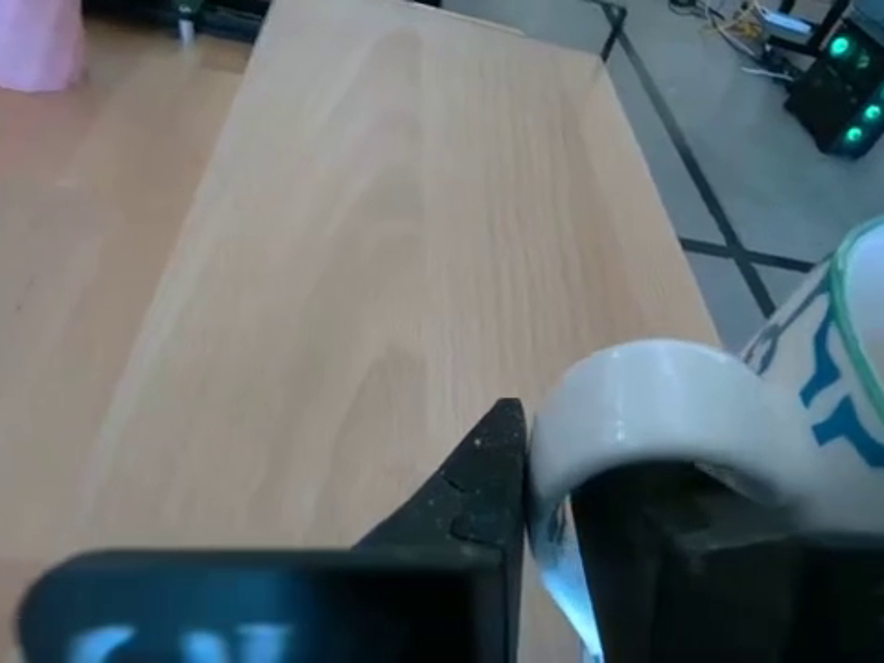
[request] Which way to the mug at column 875, row 422 from the tool tip, left or right?
[reply] Right.
[request] Do you need to move left to be aligned with the handle at column 660, row 402? (Y/N)
[reply] N.
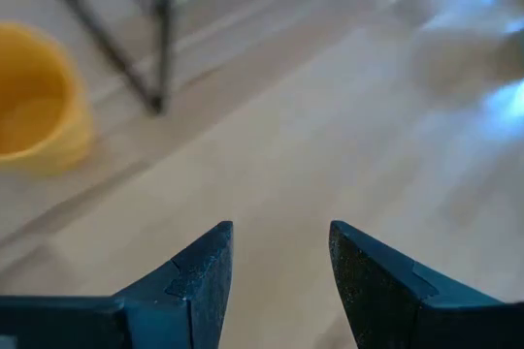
[request] Which way to the yellow mug from the tool tip, left or right?
[reply] Left.
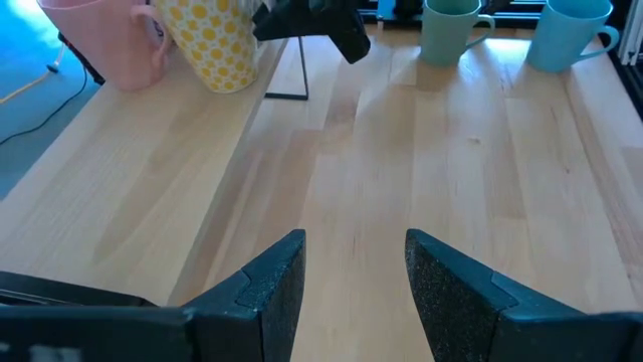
[request] Which way to the pink mug from the tool tip, left or right?
[reply] Left.
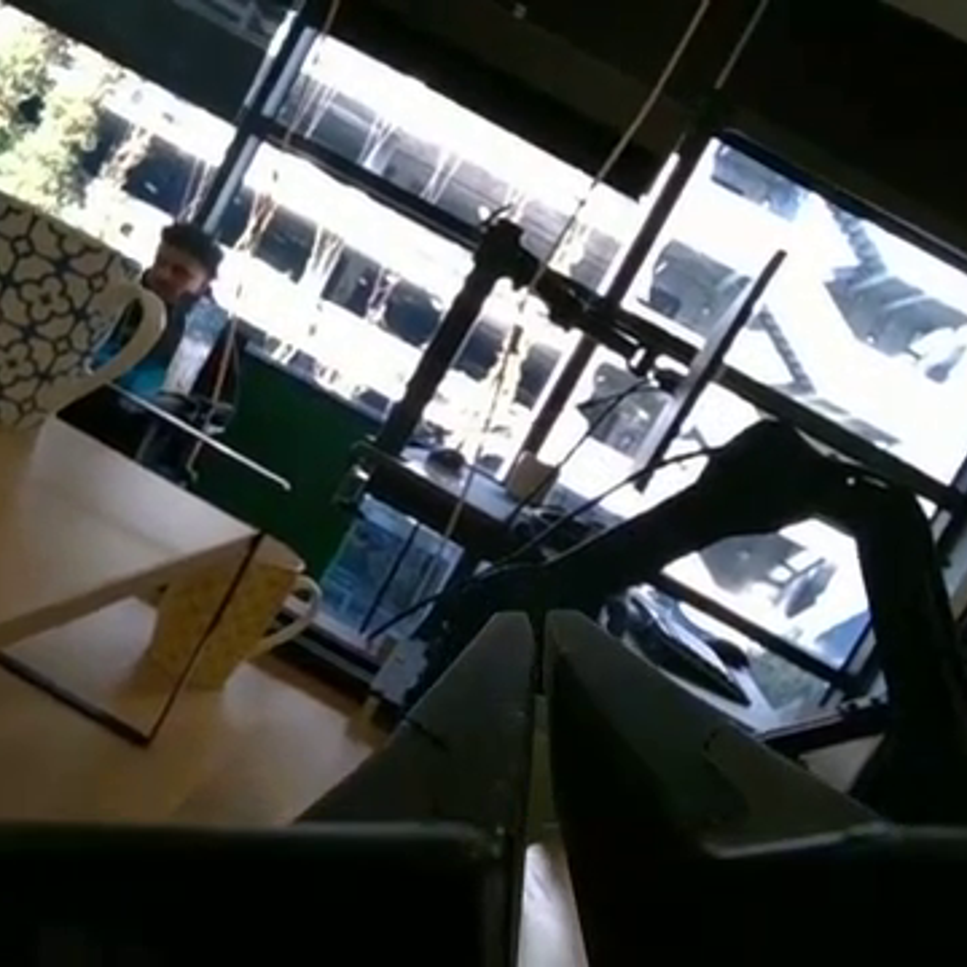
[request] Which way to the mug at column 41, row 286 from the tool tip, left or right?
[reply] Left.
